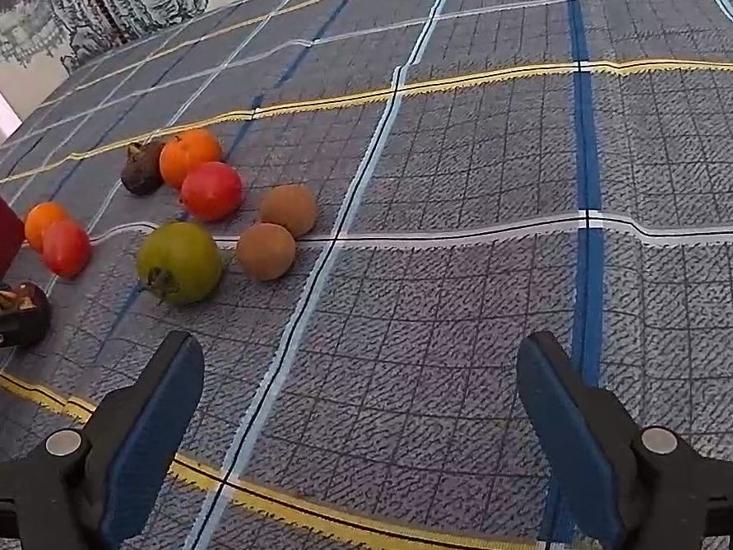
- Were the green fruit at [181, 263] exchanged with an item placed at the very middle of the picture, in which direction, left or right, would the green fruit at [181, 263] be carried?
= right
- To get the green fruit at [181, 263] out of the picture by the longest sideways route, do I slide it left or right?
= right
